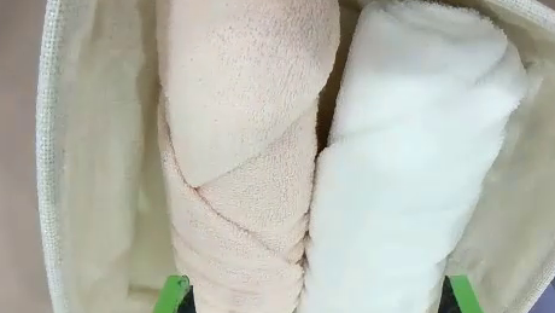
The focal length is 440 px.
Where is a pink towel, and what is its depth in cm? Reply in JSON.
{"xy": [247, 25], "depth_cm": 14.3}
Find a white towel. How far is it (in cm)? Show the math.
Location: (371, 247)
Opposite edges: (319, 159), (474, 204)
Size in the image = sqrt((474 - 319)^2 + (204 - 159)^2) = 161 px
Real size: about 7.0 cm
Depth = focal length * real size / size in the image = 440 * 7.0 / 161 = 19.1 cm
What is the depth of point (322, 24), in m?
0.154
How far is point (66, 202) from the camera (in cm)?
13.5
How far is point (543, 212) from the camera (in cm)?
20.3
